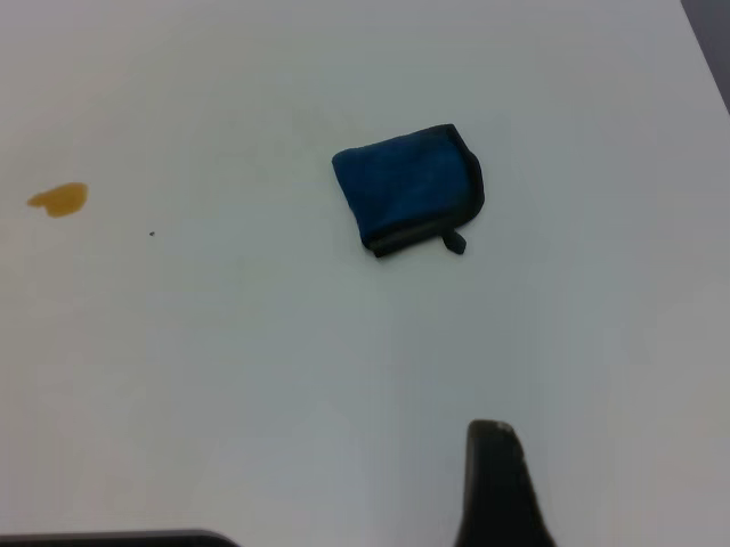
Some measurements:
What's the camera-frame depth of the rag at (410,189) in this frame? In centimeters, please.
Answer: I'd say 57.0 centimeters.
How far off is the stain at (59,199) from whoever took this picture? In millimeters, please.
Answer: The camera is 605 millimeters from the stain at (59,199).
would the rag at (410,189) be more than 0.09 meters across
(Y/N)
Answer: Y.
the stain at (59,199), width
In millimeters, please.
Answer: About 42 millimeters across.
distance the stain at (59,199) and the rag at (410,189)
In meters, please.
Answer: Roughly 0.303 meters in a straight line.
